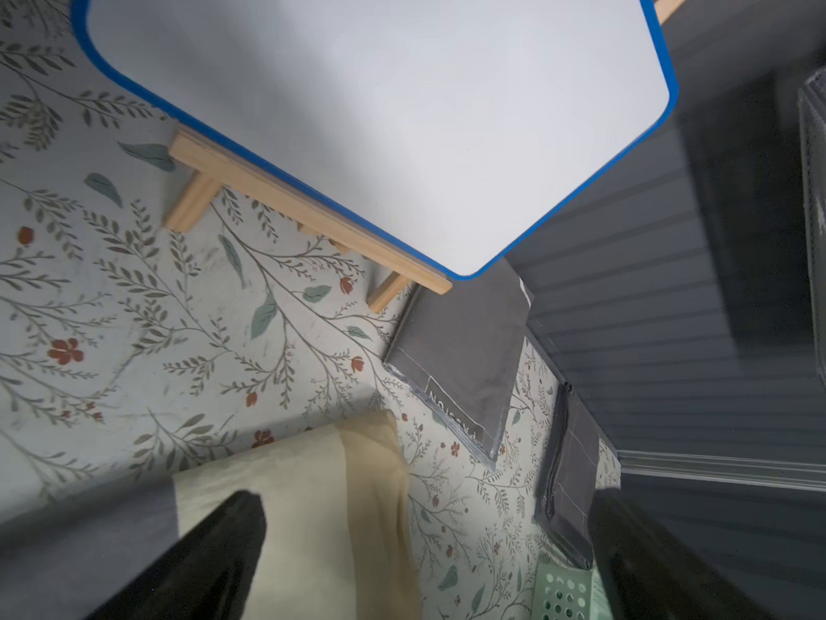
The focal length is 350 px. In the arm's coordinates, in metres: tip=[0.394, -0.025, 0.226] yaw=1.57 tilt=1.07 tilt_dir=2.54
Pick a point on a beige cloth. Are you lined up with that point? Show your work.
Beige cloth: pixel (328, 479)
Going straight down, the gripper lands at: (208, 469)
Error right in the image ≈ 0.087 m
Error up in the image ≈ -0.011 m
Image right, in the arm's axes = (cos(yaw), sin(yaw)) = (cos(1.57), sin(1.57)) = (0.001, 1.000)
Image up, in the arm's axes = (-sin(yaw), cos(yaw)) = (-1.000, 0.001)
Move = error right × image right + error up × image up = 0.087 × (0.001, 1.000) + (-0.011) × (-1.000, 0.001) = (0.011, 0.087) m
Goal = tip + move = (0.394, -0.025) + (0.011, 0.087) = (0.405, 0.062) m
Distance to move = √(0.011² + 0.087²) = 0.088 m
Lined up (within 0.02 m)? 0.088 ≥ 0.02, so no
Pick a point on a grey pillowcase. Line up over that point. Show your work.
Grey pillowcase: pixel (456, 350)
Going straight down, the gripper lands at: (208, 469)
Error right in the image ≈ 0.248 m
Error up in the image ≈ 0.112 m
Image right, in the arm's axes = (cos(yaw), sin(yaw)) = (cos(1.57), sin(1.57)) = (0.001, 1.000)
Image up, in the arm's axes = (-sin(yaw), cos(yaw)) = (-1.000, 0.001)
Move = error right × image right + error up × image up = 0.248 × (0.001, 1.000) + 0.112 × (-1.000, 0.001) = (-0.112, 0.248) m
Goal = tip + move = (0.394, -0.025) + (-0.112, 0.248) = (0.282, 0.223) m
Distance to move = √((-0.112)² + 0.248²) = 0.272 m
Lined up to begin with (within 0.02 m)? 0.272 ≥ 0.02, so no
